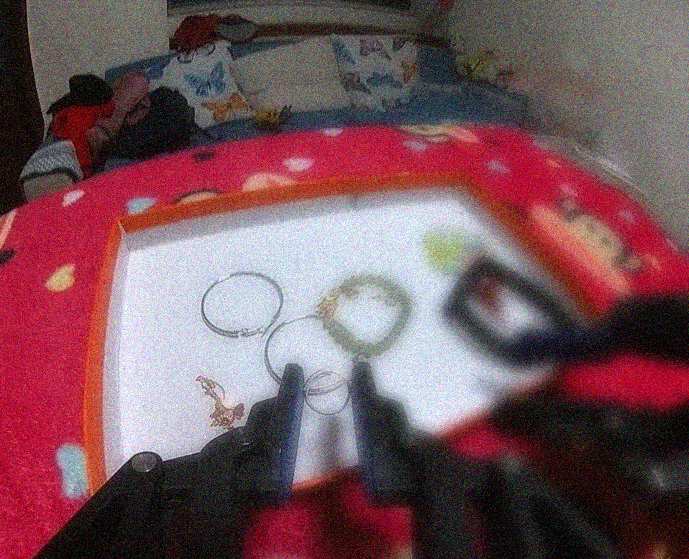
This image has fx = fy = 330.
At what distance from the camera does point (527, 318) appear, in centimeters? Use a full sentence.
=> Along the camera's viewing axis, point (527, 318) is 20.4 centimetres out.
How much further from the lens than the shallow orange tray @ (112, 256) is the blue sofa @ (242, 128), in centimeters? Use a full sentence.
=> Along the optical axis, the blue sofa @ (242, 128) is offset behind the shallow orange tray @ (112, 256) by 109.4 centimetres.
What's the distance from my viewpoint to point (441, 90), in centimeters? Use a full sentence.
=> Point (441, 90) is at a depth of 193.6 centimetres.
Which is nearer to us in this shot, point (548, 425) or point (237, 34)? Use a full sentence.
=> In the depth comparison of point (548, 425) and point (237, 34), the closer one is point (548, 425).
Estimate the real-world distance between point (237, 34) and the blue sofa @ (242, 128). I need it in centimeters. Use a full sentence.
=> Going straight from point (237, 34) to the blue sofa @ (242, 128) covers 69.4 centimetres.
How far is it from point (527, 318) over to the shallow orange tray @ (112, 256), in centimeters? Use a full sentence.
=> distance from point (527, 318) to the shallow orange tray @ (112, 256) is roughly 28.0 centimetres
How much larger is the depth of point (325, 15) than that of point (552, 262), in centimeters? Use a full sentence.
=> In this image, point (325, 15) is behind point (552, 262) by roughly 165.9 centimetres.
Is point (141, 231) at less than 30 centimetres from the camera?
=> Yep.
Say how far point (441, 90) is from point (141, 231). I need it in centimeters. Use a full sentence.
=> Point (141, 231) lies at a distance from point (441, 90) of about 229.7 centimetres.
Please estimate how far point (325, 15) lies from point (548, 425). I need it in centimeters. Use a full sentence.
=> Taking depth into account, point (325, 15) and point (548, 425) are 269.6 centimetres apart.
